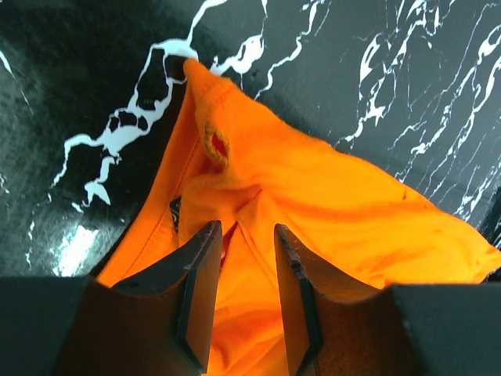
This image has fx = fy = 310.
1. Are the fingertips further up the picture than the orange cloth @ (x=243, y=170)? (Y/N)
N
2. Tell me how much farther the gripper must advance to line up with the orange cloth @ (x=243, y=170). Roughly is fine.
1 in
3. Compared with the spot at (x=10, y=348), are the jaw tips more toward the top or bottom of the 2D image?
top
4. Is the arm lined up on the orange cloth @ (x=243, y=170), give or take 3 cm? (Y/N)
Y
